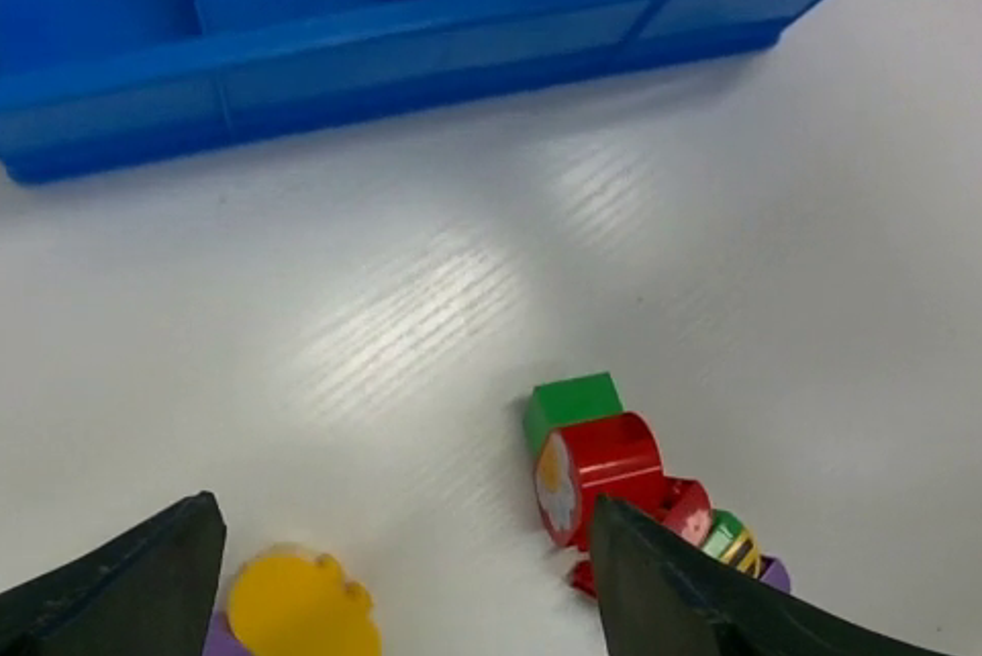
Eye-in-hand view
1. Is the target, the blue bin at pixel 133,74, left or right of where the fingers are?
left
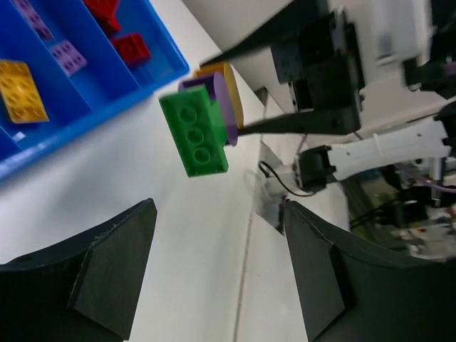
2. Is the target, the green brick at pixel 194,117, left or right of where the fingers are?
left
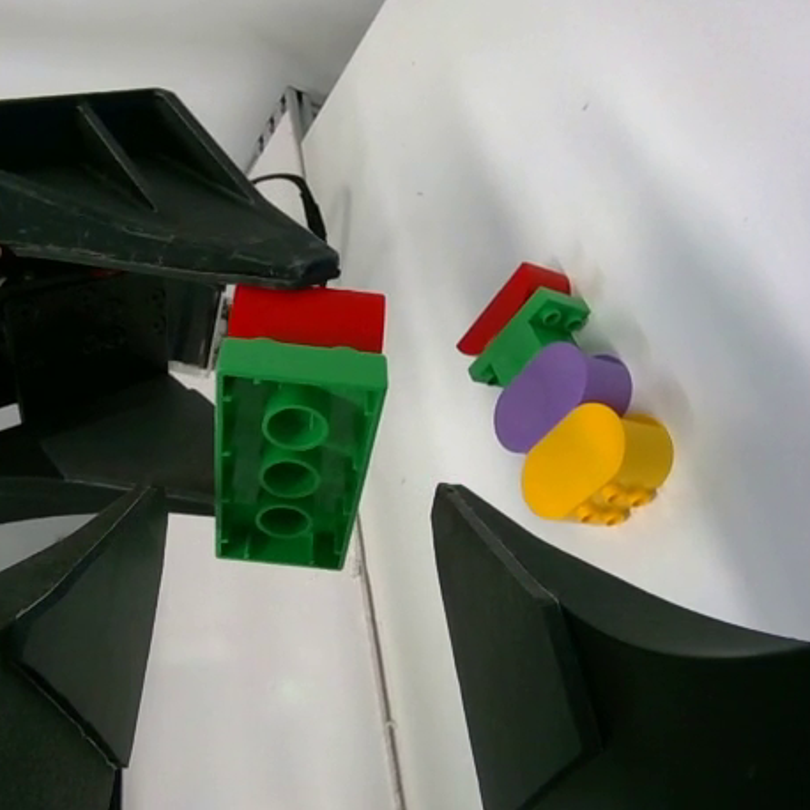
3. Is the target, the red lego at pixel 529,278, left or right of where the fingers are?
right
